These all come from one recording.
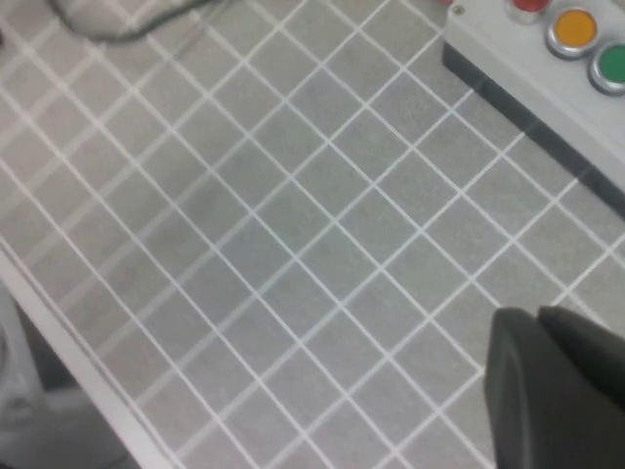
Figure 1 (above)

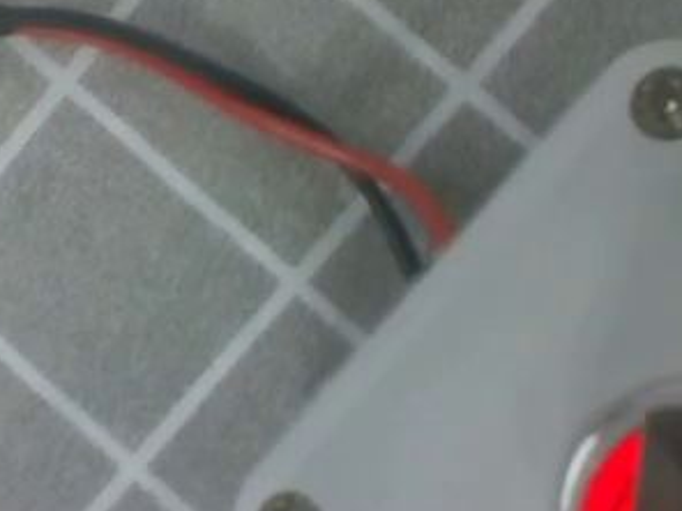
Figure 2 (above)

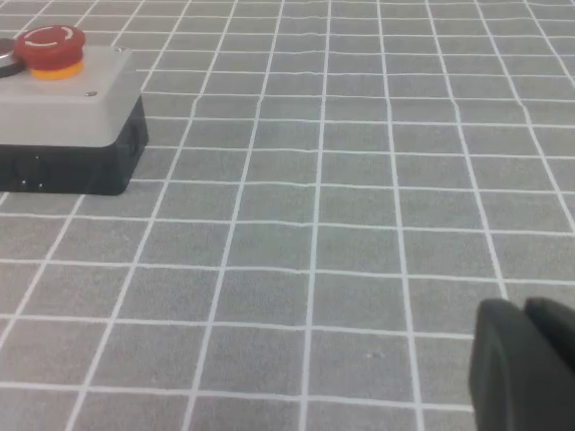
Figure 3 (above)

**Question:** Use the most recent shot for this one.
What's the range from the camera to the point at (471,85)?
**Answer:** ~46.9 centimetres

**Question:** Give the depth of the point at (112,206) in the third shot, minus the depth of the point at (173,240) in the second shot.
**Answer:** 14.7 centimetres

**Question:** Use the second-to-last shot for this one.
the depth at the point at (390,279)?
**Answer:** ~21.3 centimetres

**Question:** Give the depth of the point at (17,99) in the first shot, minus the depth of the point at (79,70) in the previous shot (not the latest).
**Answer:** 28.2 centimetres

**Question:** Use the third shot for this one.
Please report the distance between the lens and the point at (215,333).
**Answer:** ~28.7 centimetres

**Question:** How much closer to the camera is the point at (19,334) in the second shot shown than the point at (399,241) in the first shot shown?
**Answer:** 20.2 centimetres

